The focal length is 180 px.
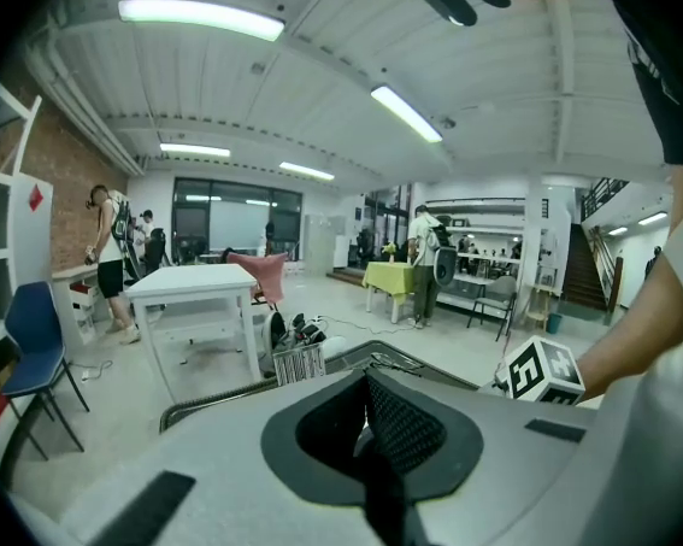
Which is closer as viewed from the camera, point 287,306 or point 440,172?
point 287,306

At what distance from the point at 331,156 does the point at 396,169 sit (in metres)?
1.460

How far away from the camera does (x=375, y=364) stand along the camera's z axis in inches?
17.65

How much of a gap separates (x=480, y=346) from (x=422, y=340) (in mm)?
678

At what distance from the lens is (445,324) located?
7.196ft

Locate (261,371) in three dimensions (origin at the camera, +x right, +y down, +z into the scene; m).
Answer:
(-0.630, 0.759, 1.260)

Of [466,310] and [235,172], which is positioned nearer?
[466,310]

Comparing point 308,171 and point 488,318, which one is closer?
point 488,318

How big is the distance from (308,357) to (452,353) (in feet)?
5.889

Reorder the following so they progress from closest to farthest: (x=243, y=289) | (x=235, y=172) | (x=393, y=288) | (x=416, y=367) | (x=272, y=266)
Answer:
(x=416, y=367) < (x=243, y=289) < (x=272, y=266) < (x=393, y=288) < (x=235, y=172)

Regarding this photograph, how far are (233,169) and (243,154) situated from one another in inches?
29.55

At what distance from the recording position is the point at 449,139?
2231 mm

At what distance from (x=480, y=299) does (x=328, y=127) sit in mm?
3388

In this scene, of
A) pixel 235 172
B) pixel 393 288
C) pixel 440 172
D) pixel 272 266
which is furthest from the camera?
pixel 235 172

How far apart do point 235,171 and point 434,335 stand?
530.4 cm

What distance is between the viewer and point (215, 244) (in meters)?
4.127

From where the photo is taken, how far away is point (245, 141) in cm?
253.8

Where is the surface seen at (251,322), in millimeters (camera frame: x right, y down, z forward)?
(-456, 244, 856)

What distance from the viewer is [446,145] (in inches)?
95.44

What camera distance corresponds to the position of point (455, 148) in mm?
2439

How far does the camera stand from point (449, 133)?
6.848 feet

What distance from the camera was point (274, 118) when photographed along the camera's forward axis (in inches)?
88.17

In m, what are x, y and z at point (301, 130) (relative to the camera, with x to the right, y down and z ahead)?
(-0.698, -2.353, 2.586)
